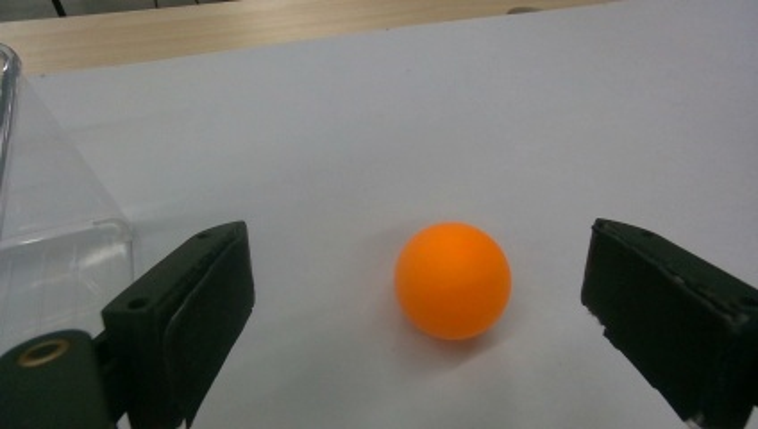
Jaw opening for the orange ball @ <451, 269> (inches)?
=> approximately 1.5 in
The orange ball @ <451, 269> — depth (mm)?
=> approximately 120 mm
